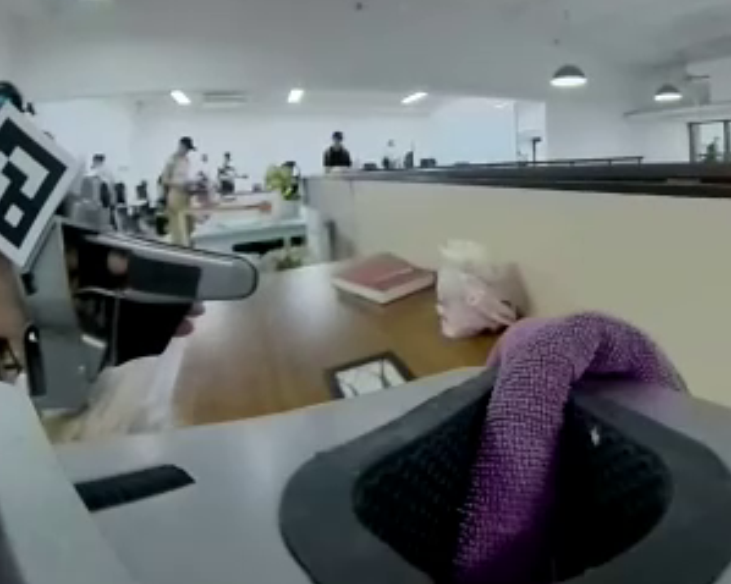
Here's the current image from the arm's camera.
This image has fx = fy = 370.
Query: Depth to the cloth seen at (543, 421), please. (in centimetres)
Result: 7.8 cm.
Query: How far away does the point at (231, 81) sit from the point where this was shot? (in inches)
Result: 173.7 in.
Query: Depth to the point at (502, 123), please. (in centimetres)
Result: 495.2 cm.
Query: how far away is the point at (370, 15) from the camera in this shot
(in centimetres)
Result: 413.2 cm.
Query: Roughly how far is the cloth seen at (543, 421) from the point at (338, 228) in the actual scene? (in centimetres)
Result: 216.5 cm.
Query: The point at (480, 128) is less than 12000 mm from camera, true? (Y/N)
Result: Y.
